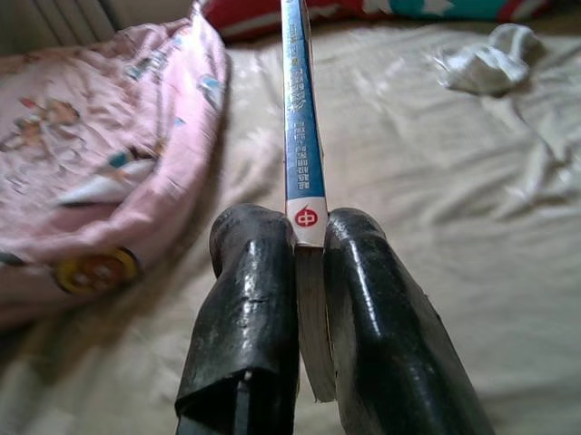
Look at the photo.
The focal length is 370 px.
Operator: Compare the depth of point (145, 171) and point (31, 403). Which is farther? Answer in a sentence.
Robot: In this photo, of point (145, 171) and point (31, 403), the more distant one is point (145, 171).
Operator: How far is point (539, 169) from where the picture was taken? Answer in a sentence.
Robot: From the lens, point (539, 169) is about 16.4 inches away.
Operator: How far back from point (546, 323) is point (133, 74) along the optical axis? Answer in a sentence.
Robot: Taking point (546, 323) as the reference, point (133, 74) is farther away by 22.4 inches.
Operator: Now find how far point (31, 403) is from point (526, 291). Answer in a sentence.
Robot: The Euclidean distance from point (526, 291) to point (31, 403) measures 17.2 inches.
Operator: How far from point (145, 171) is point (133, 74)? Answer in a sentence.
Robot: The distance from point (133, 74) to point (145, 171) is 18.8 inches.
